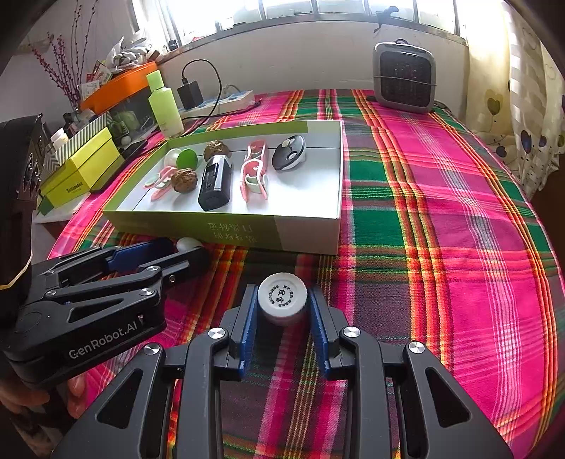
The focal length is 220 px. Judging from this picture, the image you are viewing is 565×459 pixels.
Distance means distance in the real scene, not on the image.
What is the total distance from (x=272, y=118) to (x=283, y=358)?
349 millimetres

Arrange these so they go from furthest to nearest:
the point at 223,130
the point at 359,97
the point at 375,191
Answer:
the point at 359,97, the point at 223,130, the point at 375,191

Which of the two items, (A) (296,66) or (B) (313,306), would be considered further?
(A) (296,66)

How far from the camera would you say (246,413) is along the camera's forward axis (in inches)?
3.50

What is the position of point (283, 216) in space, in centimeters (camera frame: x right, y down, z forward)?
(0.2, -1.2, 12.6)

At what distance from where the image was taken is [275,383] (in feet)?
0.326

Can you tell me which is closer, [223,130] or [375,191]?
[375,191]

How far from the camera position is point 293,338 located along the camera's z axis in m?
0.115

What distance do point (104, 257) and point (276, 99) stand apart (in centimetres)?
45.2

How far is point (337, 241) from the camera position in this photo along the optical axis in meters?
0.132

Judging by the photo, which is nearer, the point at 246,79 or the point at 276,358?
the point at 276,358

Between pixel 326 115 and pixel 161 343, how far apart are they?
35.9 centimetres

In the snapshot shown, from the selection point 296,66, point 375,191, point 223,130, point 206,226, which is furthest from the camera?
point 296,66

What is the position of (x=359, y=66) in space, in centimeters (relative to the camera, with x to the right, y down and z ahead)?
(21.1, -45.7, 42.1)

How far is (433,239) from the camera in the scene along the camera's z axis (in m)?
0.135

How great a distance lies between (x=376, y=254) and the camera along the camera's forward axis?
0.138 m

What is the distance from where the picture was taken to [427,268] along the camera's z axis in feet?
0.403

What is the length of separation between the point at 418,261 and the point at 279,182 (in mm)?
141

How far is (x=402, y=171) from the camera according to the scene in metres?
0.189

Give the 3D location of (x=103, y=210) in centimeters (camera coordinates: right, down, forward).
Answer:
(-19.5, -2.9, 18.0)

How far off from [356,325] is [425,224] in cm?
10.0

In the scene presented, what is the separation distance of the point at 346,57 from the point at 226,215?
57.7 centimetres

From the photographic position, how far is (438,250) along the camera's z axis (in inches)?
5.09
